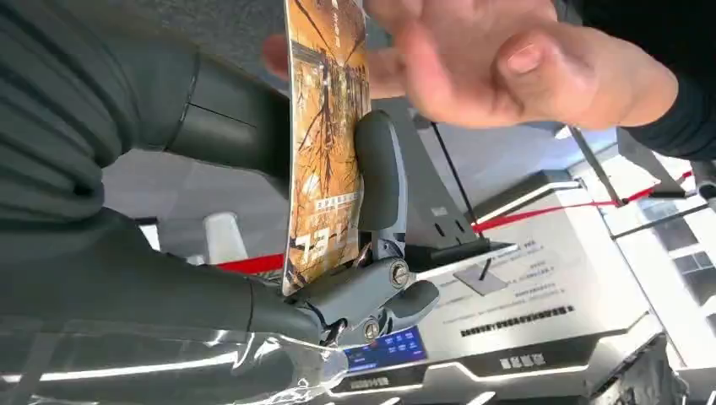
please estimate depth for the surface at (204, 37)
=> 137 cm.
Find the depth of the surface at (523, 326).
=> 577 cm.
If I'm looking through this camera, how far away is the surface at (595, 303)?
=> 503 cm.
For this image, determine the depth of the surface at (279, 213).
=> 355 cm.
